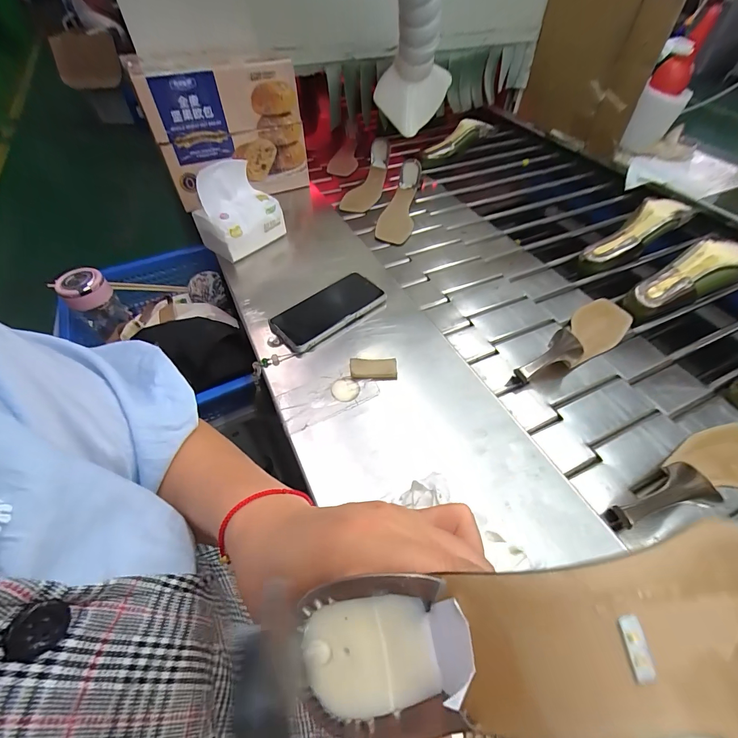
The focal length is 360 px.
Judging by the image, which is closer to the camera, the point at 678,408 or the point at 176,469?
the point at 176,469

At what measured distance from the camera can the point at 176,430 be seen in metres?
0.268

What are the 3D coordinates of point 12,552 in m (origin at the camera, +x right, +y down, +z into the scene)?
(-0.140, 0.072, 0.141)

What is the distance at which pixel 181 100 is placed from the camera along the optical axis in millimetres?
601

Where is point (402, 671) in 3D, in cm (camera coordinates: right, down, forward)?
(1.1, 9.6, 11.4)

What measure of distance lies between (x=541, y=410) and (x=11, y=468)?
0.510 metres

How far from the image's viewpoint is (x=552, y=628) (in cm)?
10.1

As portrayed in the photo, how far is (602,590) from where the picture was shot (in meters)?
0.103

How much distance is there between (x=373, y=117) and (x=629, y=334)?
1068mm

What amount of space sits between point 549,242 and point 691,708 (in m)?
0.800

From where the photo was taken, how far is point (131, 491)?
0.682 ft

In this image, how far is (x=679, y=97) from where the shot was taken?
0.855m

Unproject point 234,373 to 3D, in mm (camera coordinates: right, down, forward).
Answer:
(-194, 7, 515)

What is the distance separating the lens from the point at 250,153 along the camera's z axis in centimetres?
70.8

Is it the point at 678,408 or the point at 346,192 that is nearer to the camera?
the point at 678,408

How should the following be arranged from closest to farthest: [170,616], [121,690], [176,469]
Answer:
1. [121,690]
2. [170,616]
3. [176,469]

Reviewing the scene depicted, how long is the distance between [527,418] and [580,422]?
0.222 ft

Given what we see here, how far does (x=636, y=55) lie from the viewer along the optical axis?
0.813 metres

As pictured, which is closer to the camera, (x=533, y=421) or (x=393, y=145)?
(x=533, y=421)

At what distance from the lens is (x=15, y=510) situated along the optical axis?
0.479 ft

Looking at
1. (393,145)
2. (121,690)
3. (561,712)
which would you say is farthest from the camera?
(393,145)

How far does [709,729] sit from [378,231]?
2.520 feet
